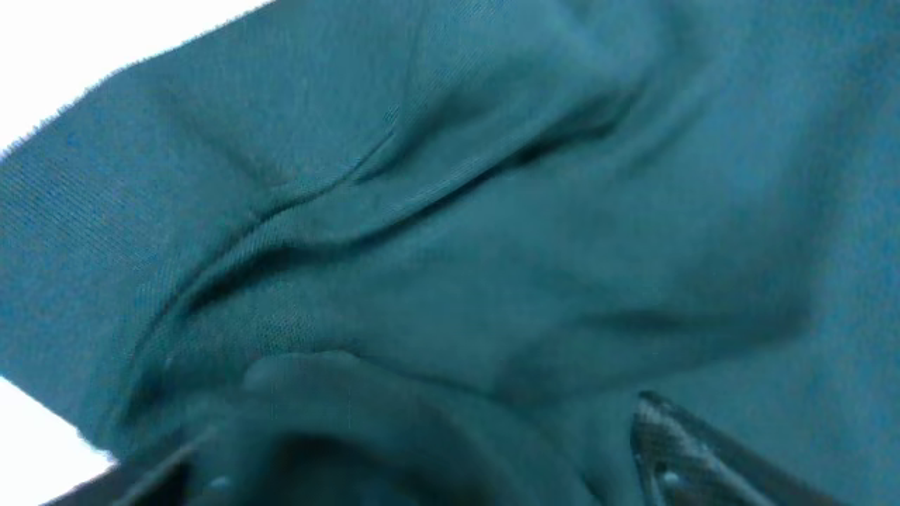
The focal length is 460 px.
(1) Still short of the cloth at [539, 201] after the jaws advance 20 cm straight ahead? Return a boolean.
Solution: false
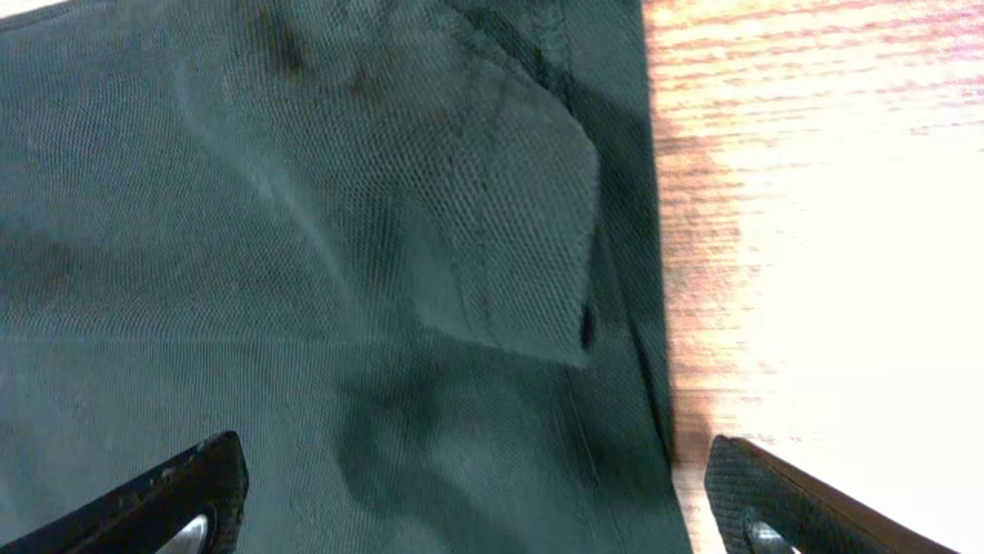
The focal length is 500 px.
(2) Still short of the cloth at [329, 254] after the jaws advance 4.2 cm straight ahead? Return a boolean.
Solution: false
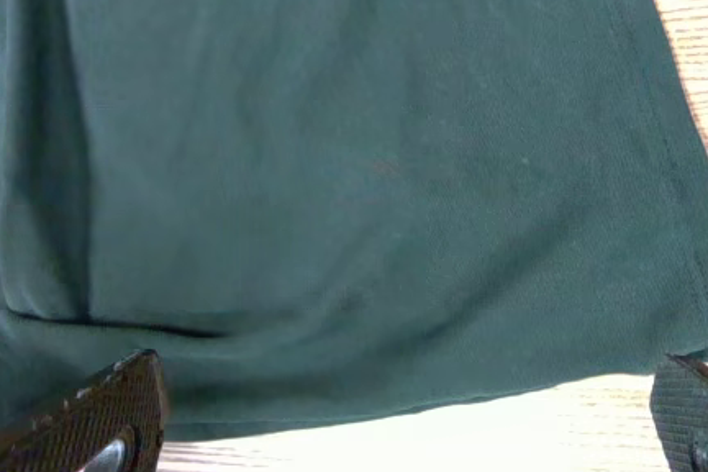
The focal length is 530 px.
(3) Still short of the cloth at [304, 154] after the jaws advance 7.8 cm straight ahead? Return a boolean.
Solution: true
